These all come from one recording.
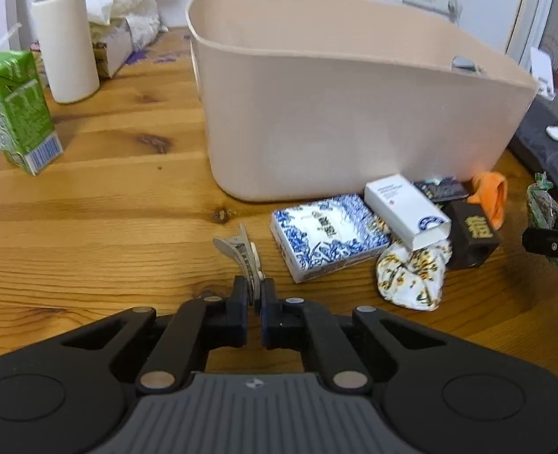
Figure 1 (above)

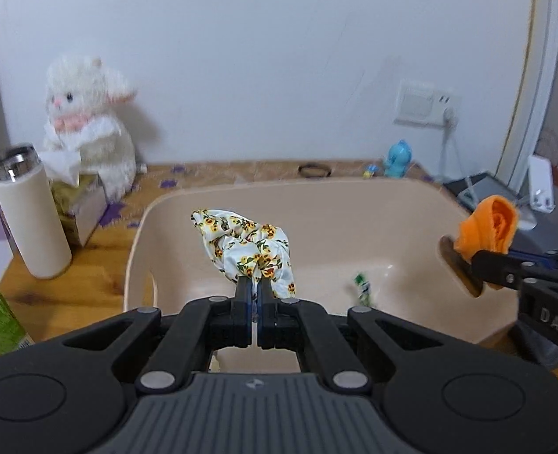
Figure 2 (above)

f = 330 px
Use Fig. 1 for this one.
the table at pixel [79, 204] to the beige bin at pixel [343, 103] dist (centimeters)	20.4
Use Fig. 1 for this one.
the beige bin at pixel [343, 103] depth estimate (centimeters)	16.7
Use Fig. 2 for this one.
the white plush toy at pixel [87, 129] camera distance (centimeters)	38.8
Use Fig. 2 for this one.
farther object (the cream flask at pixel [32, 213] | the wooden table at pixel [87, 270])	wooden table
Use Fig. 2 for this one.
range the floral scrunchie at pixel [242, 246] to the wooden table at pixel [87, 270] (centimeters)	28.0
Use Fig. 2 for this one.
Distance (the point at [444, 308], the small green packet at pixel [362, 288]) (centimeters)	9.5
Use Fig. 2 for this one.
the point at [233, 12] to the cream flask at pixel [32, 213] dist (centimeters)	42.0
